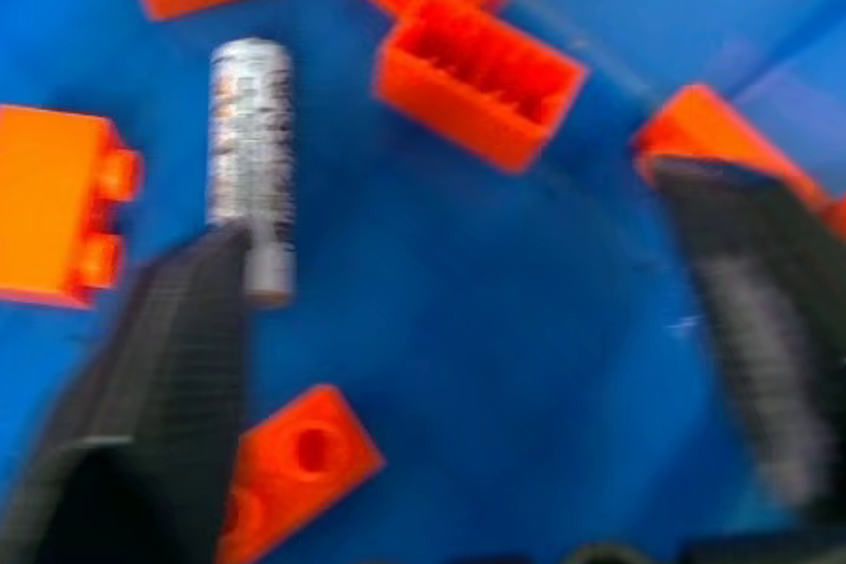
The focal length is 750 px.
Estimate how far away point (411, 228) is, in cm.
13.6
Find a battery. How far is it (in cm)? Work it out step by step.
Location: (250, 156)
Edges: (209, 171), (292, 171)
Apparent span = 292 - 209 = 83 px
Physical span: about 1.4 cm
Distance from the camera = focal length * physical span / apparent span = 750 * 1.4 / 83 = 12.7 cm
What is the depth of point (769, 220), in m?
0.08
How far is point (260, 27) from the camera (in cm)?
15.0
